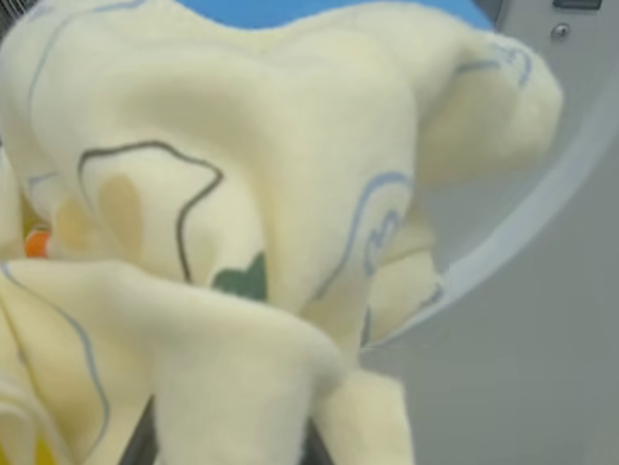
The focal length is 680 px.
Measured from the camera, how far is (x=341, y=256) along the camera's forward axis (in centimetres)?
9.3

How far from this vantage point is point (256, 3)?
5.25 inches

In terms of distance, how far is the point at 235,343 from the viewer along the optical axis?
7.9 cm

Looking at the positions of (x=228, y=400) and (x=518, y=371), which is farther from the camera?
(x=518, y=371)

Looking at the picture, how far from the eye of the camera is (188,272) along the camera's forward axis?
3.55 inches

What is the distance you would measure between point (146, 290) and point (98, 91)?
30 mm

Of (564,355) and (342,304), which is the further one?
(564,355)

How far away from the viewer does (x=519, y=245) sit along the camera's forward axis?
396 mm

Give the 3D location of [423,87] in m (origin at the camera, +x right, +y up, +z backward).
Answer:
(0.017, 0.022, -0.111)

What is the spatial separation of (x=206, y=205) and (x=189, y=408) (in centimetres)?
2.7

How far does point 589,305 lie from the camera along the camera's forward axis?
0.422 metres

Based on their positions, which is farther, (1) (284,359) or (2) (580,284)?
(2) (580,284)

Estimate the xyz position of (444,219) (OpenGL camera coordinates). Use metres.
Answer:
(0.075, 0.006, -0.407)

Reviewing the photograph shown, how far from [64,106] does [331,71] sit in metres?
0.038

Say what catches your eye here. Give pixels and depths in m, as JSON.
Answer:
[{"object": "clothes", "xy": [198, 233], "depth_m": 0.090}]

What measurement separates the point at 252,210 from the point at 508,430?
440 mm

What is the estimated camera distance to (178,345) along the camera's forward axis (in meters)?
0.081

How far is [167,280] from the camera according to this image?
0.298ft
